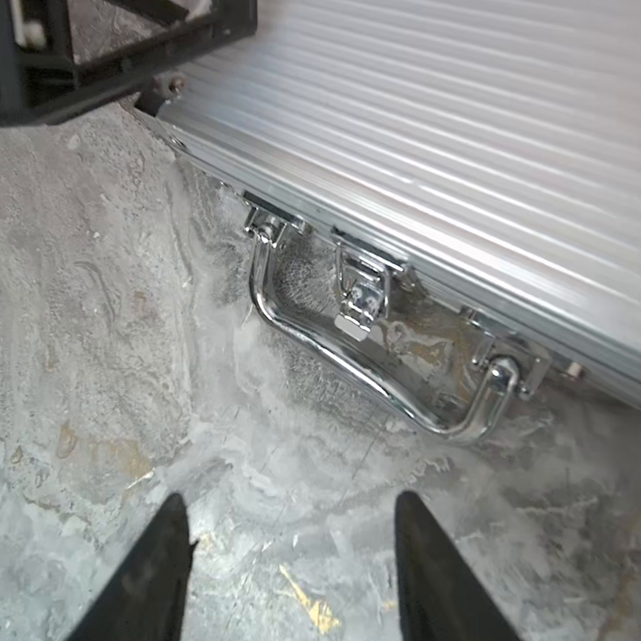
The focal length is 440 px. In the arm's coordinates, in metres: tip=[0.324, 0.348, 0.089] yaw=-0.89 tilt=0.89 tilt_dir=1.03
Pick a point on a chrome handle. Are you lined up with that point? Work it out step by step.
Chrome handle: pixel (366, 361)
Where the gripper would land if lowered vertically: (379, 488)
Offset right in the image ~ 0.000 m
Offset up in the image ~ 0.041 m
Image right, in the arm's axes = (cos(yaw), sin(yaw)) = (cos(-0.89), sin(-0.89)) = (0.629, -0.777)
Image up, in the arm's axes = (-sin(yaw), cos(yaw)) = (0.777, 0.629)
Move = offset right * image right + offset up * image up = 0.000 * (0.629, -0.777) + 0.041 * (0.777, 0.629) = (0.032, 0.026) m
Target = tip + move = (0.324, 0.348) + (0.032, 0.026) = (0.356, 0.374) m
Distance to move = sqrt(0.032**2 + 0.026**2) = 0.041 m
Lined up (within 0.02 m)? 0.041 >= 0.02, so no
